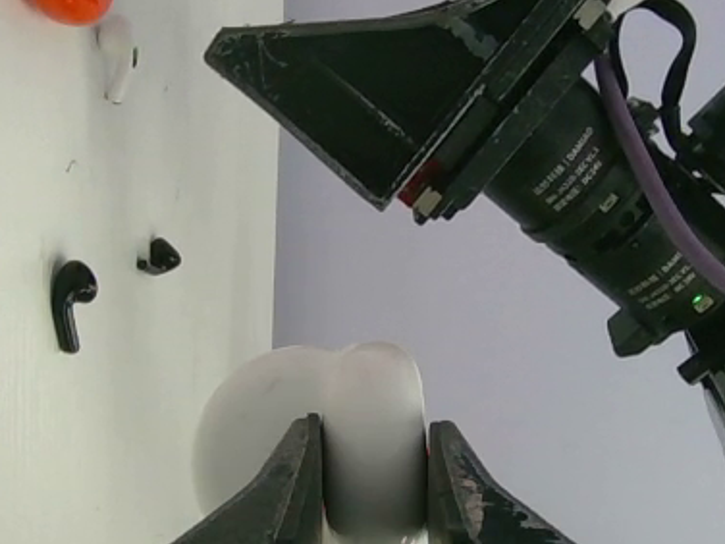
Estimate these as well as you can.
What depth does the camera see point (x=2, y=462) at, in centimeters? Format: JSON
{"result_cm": 22.7}
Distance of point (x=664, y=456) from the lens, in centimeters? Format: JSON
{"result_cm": 83.1}
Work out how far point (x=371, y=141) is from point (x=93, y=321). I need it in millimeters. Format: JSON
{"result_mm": 131}
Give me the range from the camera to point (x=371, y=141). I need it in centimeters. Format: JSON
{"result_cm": 25.9}
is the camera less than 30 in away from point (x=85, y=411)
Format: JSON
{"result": true}
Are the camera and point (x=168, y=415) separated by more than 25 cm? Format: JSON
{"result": true}
